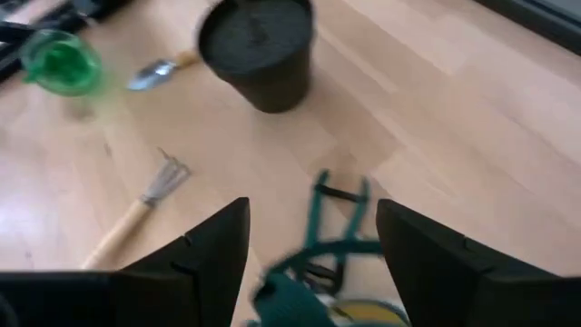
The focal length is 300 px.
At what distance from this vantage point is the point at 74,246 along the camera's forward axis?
0.338 meters

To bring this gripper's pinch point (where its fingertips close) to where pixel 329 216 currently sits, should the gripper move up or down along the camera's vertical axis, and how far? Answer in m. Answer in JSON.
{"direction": "down", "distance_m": 0.034}

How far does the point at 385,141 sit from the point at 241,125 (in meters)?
0.165

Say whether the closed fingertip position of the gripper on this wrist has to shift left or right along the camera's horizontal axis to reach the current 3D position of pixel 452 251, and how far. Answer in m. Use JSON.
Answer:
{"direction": "right", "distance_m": 0.027}

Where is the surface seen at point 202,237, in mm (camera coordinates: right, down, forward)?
(-21, 19, 73)

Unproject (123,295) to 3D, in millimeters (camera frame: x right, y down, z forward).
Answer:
(-21, 17, 37)

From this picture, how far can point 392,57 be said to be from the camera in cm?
33.9

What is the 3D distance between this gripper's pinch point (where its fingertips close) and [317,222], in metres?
0.180

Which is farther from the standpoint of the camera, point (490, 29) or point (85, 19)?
point (85, 19)

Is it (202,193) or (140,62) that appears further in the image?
(140,62)

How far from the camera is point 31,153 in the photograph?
417mm

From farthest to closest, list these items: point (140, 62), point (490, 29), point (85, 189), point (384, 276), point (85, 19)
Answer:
1. point (85, 19)
2. point (140, 62)
3. point (85, 189)
4. point (490, 29)
5. point (384, 276)

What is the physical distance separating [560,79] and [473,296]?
336 millimetres

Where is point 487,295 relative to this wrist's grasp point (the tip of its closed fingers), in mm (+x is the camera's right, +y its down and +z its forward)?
(27, 7, -54)

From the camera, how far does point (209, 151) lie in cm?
34.7

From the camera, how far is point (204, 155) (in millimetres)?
346

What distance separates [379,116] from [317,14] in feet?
0.583

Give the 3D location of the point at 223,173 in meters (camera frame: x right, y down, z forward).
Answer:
(-0.073, 0.014, 0.330)

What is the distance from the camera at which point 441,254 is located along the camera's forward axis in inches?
2.70

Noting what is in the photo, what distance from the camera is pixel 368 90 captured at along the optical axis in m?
0.330

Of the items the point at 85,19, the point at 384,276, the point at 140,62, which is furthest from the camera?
the point at 85,19

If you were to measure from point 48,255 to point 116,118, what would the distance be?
7.33 inches

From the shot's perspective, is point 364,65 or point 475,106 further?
point 364,65

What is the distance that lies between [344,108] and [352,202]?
107 millimetres

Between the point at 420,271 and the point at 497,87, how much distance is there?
299 millimetres

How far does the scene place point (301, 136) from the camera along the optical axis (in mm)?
326

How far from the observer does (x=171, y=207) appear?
1.078 ft
